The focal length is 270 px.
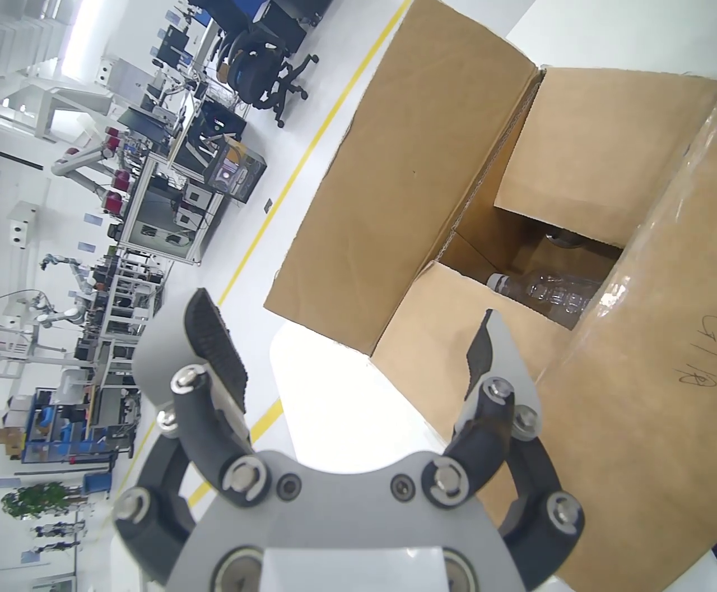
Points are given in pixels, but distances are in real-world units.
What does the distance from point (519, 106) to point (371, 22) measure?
2647mm

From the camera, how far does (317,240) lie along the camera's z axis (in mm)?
258

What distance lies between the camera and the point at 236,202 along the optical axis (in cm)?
300.9

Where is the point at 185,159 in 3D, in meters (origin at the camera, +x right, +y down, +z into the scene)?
(-1.703, -1.450, 2.684)

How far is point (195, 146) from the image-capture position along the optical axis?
8.590ft

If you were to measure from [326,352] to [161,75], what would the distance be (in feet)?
22.651

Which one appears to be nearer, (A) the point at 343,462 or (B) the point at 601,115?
(B) the point at 601,115

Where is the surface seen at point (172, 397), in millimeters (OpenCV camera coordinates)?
(-56, 31, 83)

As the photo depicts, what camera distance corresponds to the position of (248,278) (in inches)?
93.13

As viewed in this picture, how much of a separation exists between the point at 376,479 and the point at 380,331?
22.4cm

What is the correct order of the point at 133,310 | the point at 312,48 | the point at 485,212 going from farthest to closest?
the point at 133,310 > the point at 312,48 > the point at 485,212

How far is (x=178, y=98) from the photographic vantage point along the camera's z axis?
186.88 inches

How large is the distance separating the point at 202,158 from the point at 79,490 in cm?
630.3

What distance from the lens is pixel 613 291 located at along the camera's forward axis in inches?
6.03

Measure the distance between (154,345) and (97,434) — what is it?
6168 millimetres

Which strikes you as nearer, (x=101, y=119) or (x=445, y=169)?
(x=445, y=169)

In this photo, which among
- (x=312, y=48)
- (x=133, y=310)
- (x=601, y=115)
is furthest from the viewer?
(x=133, y=310)

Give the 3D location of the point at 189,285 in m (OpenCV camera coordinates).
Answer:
(-2.162, -0.187, 3.566)

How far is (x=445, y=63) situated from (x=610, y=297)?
0.213 m

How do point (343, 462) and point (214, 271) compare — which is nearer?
point (343, 462)

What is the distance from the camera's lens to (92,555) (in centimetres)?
421.5

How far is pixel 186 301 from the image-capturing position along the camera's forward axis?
95 millimetres

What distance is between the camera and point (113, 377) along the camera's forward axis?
4.220m
